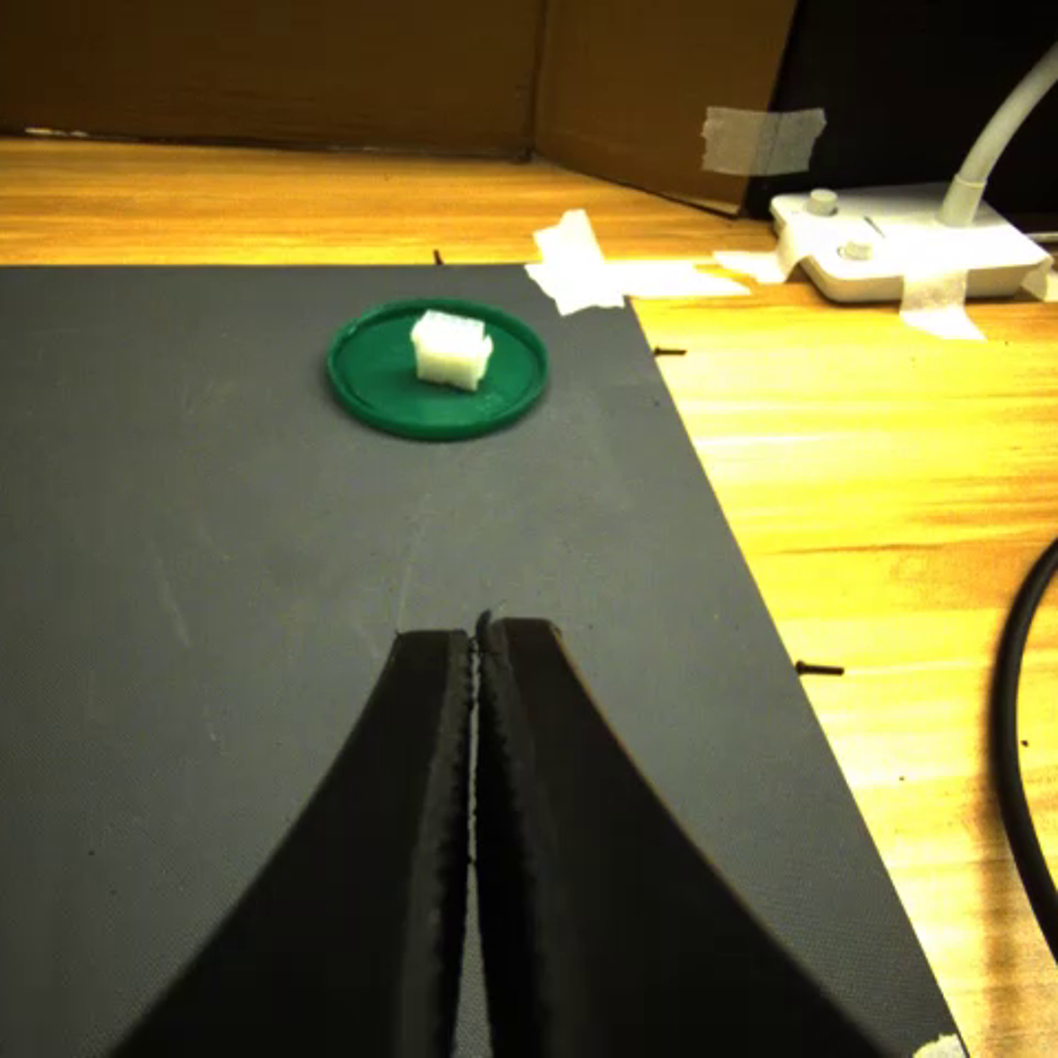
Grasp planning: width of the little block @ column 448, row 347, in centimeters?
3.3 cm.
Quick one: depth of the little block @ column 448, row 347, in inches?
21.1 in.
